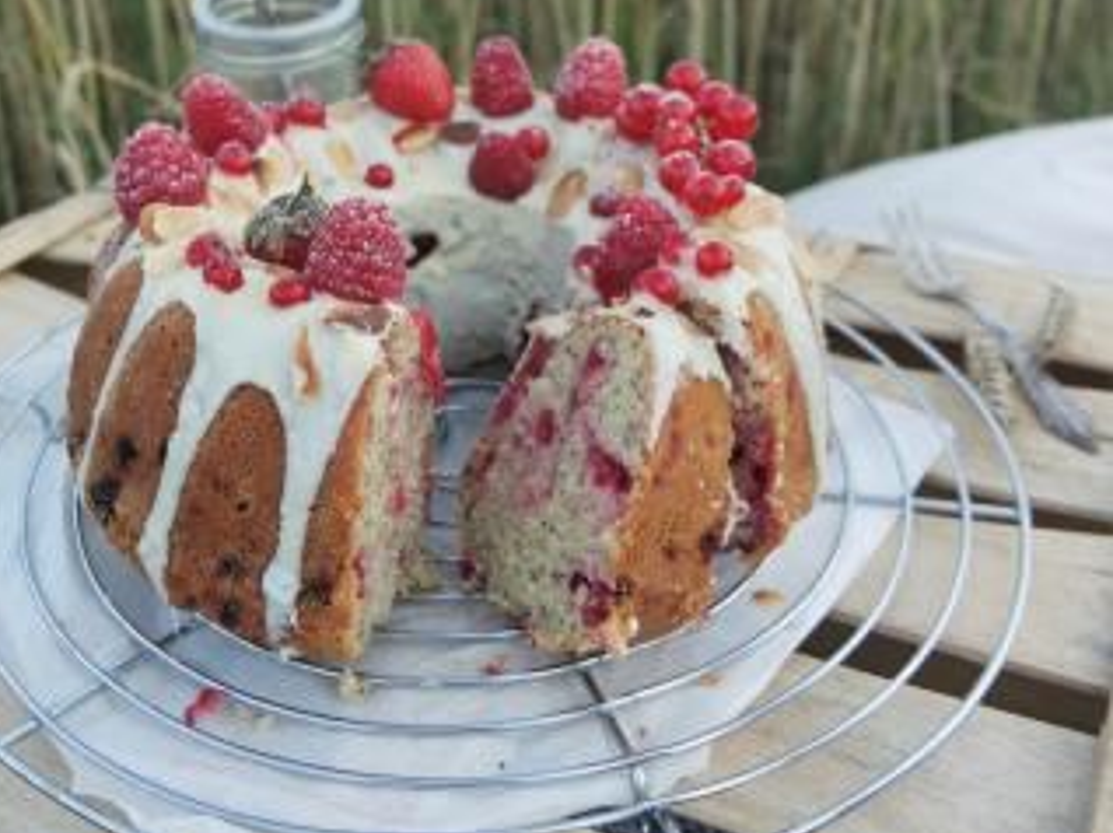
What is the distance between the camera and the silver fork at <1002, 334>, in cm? 80.1
